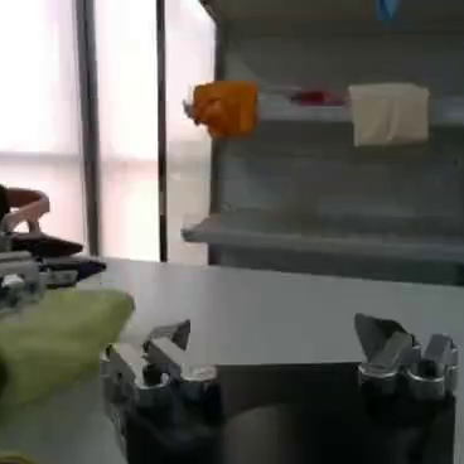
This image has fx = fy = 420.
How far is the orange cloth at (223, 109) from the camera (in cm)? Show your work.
True size ≈ 17.6 cm
Opposite edges: (194, 109), (256, 109)
Size in pixels = 256 - 194 = 62 px
Depth = focal length × true size / size in pixels = 420 × 17.6 / 62 = 119.2 cm
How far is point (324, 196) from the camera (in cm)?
153.6
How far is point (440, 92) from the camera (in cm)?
141.4
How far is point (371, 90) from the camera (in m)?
1.093
